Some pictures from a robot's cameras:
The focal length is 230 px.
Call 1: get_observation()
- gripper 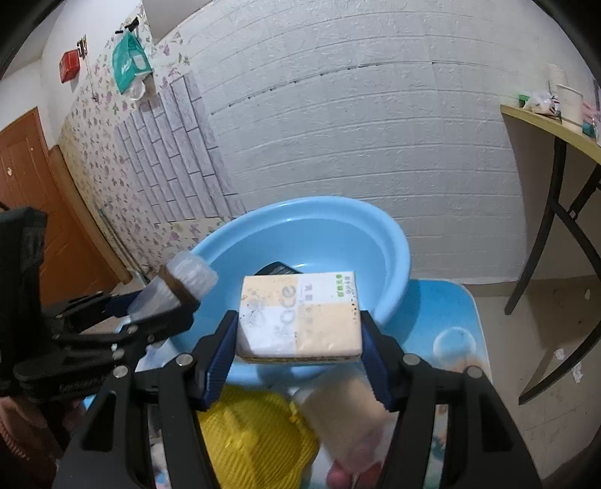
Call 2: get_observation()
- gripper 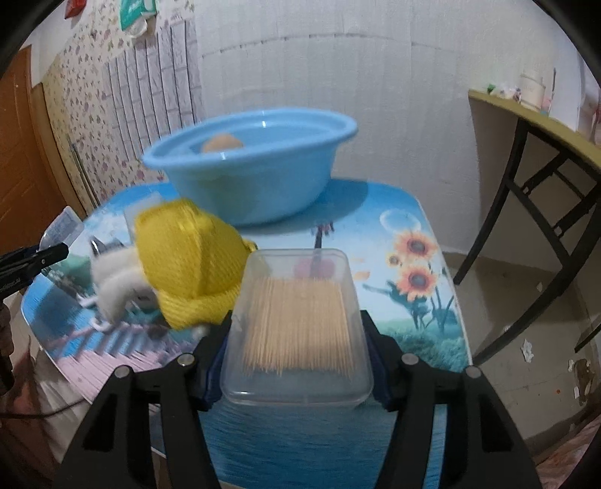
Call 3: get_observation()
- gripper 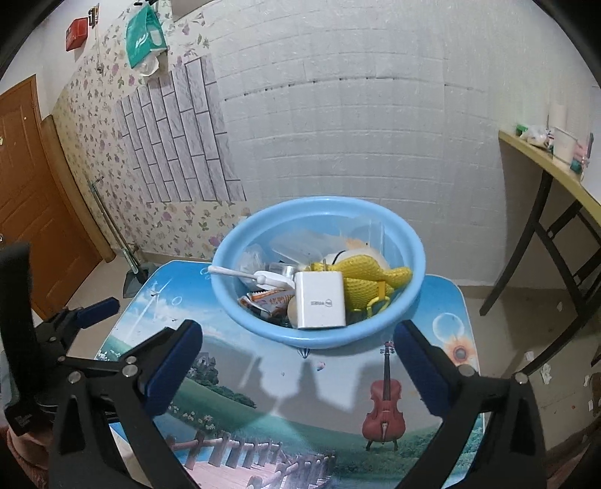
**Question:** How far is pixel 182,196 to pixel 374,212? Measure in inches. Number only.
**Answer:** 36.7

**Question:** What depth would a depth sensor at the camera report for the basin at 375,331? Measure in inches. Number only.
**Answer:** 6.8

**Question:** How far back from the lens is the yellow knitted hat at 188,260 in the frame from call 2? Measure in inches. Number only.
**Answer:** 4.9

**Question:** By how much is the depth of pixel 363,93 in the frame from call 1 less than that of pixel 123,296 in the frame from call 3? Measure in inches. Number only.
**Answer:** 27.4

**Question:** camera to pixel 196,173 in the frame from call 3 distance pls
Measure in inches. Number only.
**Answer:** 33.4

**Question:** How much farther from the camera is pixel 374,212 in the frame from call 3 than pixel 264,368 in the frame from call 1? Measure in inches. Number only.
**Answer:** 7.7

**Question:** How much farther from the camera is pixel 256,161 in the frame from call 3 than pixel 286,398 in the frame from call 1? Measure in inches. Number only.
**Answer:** 22.3

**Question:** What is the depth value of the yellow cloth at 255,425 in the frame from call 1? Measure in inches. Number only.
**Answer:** 4.9

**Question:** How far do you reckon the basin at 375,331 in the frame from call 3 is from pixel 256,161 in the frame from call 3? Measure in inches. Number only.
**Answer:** 28.4

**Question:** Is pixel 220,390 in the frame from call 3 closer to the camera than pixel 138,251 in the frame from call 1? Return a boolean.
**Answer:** true

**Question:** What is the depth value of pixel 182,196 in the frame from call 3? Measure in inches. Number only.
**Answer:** 37.6

